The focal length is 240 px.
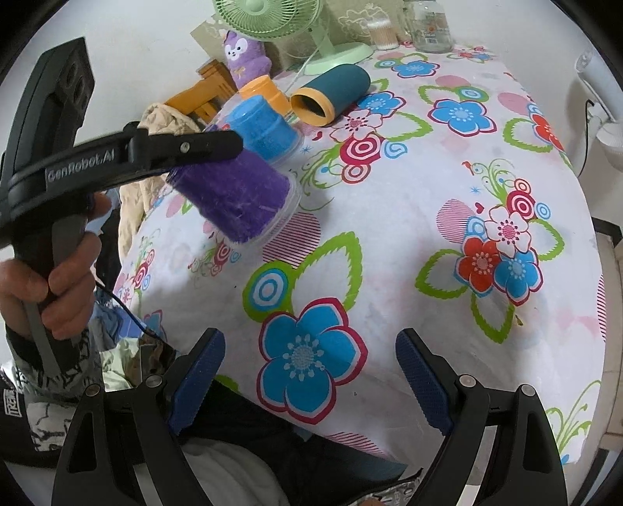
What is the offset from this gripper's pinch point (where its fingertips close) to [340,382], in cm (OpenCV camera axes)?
(2.0, 4.0, 1.5)

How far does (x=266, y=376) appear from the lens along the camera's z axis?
0.555ft

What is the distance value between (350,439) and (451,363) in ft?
0.26

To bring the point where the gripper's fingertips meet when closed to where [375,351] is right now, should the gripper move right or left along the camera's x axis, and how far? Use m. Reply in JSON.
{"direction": "right", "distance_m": 0.041}

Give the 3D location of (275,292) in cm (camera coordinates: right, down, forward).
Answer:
(-2.8, 2.1, 19.9)

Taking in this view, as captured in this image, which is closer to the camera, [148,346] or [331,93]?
[331,93]

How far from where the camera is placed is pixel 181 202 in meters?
0.37

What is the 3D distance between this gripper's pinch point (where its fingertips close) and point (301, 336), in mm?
45

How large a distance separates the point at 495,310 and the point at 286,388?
0.15 meters

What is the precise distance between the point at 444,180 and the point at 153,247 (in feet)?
1.41

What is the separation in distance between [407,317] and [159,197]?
1.778 feet

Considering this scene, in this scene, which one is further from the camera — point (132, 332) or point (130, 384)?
point (132, 332)

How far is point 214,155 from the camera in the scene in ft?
0.39

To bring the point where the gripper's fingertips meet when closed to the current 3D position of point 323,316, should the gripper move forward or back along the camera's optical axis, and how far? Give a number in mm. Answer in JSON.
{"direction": "forward", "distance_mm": 42}

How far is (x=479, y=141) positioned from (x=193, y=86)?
2.869 ft

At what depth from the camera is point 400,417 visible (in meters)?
0.12

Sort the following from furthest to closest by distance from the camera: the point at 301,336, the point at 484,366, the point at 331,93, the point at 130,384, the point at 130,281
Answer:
the point at 130,384
the point at 130,281
the point at 331,93
the point at 301,336
the point at 484,366

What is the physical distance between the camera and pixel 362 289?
16.7 cm

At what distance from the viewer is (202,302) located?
9.24 inches

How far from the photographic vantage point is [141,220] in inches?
22.57

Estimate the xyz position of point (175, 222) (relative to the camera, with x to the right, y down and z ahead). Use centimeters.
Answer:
(-22.0, -7.2, 34.7)

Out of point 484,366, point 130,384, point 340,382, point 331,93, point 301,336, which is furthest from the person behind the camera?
point 130,384

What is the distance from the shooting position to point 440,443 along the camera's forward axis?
0.325 ft

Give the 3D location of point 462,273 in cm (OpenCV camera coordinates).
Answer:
(10.3, 0.5, 13.8)

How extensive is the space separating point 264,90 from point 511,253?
1.192 ft

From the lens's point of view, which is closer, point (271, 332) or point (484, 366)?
point (484, 366)

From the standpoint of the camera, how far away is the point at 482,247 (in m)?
0.14
